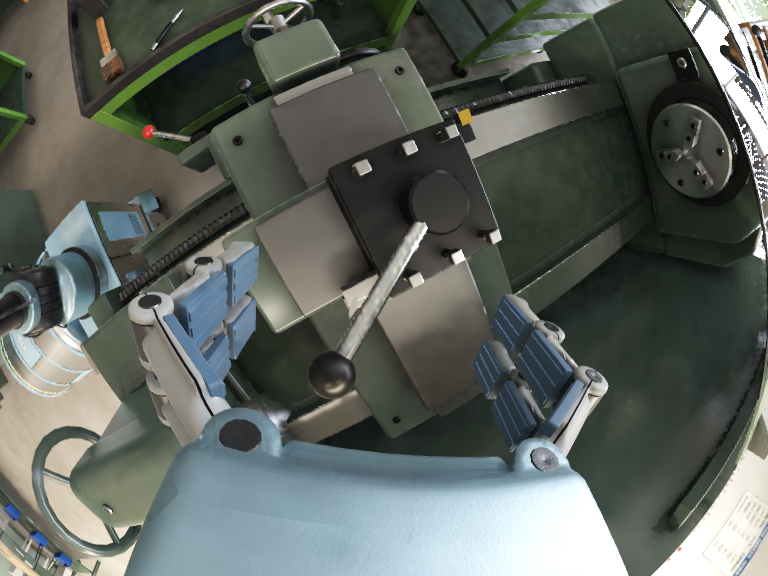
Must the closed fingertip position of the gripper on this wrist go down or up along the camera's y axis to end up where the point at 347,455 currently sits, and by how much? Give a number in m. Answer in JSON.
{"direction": "down", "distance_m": 0.019}

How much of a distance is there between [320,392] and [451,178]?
0.505 ft

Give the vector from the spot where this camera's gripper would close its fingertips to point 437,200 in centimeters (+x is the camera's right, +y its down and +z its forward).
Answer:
(3.9, -6.9, 4.1)

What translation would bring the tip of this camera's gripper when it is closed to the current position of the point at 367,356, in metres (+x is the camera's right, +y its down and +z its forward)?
(-0.020, 0.088, 0.287)

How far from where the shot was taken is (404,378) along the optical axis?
458 millimetres

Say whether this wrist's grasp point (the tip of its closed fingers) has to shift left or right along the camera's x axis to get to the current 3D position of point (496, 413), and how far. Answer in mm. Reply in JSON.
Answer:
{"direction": "right", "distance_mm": 56}

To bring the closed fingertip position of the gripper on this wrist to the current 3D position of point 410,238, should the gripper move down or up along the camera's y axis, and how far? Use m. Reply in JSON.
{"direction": "up", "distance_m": 0.043}

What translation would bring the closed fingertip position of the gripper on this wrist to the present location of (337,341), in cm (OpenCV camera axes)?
(-6.2, 6.3, 27.1)

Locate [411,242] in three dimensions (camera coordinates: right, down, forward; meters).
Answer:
(0.017, -0.028, 0.186)

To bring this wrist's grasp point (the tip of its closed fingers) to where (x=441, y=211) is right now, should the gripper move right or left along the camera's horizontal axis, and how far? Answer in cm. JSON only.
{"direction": "right", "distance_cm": 4.1}

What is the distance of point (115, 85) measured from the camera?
29.3 cm

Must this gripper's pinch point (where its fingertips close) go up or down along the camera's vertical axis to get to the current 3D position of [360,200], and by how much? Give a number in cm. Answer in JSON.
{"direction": "up", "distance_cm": 7.4}

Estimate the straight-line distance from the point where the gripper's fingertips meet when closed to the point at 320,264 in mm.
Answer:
134

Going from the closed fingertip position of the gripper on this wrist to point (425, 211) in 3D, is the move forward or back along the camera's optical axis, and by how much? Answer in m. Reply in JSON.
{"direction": "forward", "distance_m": 0.041}

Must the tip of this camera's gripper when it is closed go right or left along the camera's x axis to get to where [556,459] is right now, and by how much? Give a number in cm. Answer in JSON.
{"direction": "right", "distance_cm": 4.2}

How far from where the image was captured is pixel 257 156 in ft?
1.117

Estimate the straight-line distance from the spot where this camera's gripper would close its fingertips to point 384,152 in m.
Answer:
0.124

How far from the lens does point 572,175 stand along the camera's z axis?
526 millimetres

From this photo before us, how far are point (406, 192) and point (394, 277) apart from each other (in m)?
0.060
